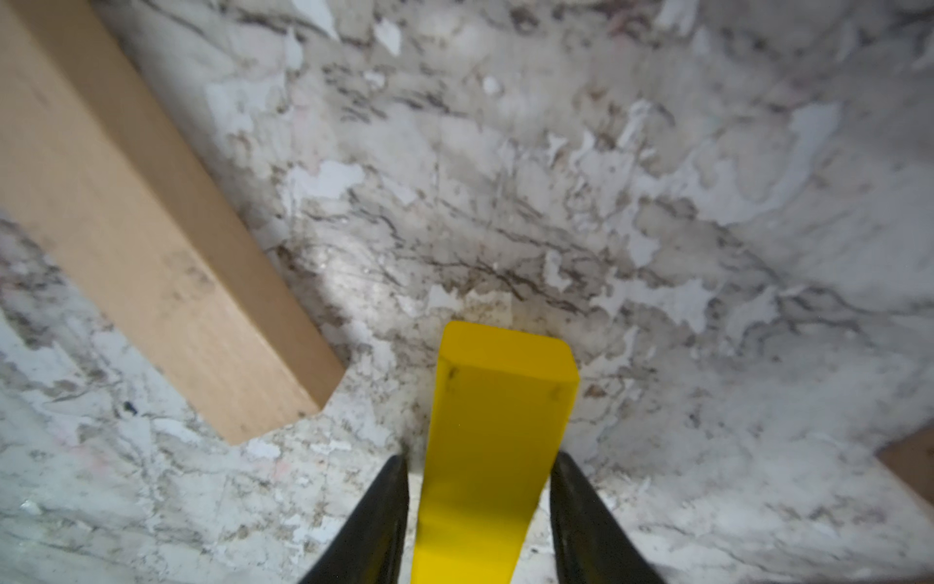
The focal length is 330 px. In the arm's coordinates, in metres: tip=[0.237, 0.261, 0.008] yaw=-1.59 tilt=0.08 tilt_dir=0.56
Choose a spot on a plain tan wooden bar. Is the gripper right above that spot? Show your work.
Plain tan wooden bar: pixel (108, 191)
Spot straight below the gripper: (471, 476)
Error right in the image ≈ -0.063 m
Error up in the image ≈ 0.076 m
Image right, in the arm's axes = (cos(yaw), sin(yaw)) = (cos(-1.59), sin(-1.59)) = (-0.019, -1.000)
Image up, in the arm's axes = (-sin(yaw), cos(yaw)) = (1.000, -0.019)
Move = error right × image right + error up × image up = -0.063 × (-0.019, -1.000) + 0.076 × (1.000, -0.019) = (0.077, 0.062) m
Goal = tip + move = (0.237, 0.261) + (0.077, 0.062) = (0.314, 0.323) m
Distance to move = √(0.077² + 0.062²) = 0.099 m
Lined up (within 0.02 m)? 0.099 ≥ 0.02, so no
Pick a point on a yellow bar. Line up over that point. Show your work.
Yellow bar: pixel (507, 374)
Spot straight below the gripper: (471, 476)
Error right in the image ≈ 0.008 m
Error up in the image ≈ 0.042 m
Image right, in the arm's axes = (cos(yaw), sin(yaw)) = (cos(-1.59), sin(-1.59)) = (-0.019, -1.000)
Image up, in the arm's axes = (-sin(yaw), cos(yaw)) = (1.000, -0.019)
Move = error right × image right + error up × image up = 0.008 × (-0.019, -1.000) + 0.042 × (1.000, -0.019) = (0.042, -0.009) m
Goal = tip + move = (0.237, 0.261) + (0.042, -0.009) = (0.279, 0.252) m
Distance to move = √(0.042² + (-0.009)²) = 0.043 m
Lined up to begin with (within 0.02 m)? 0.043 ≥ 0.02, so no
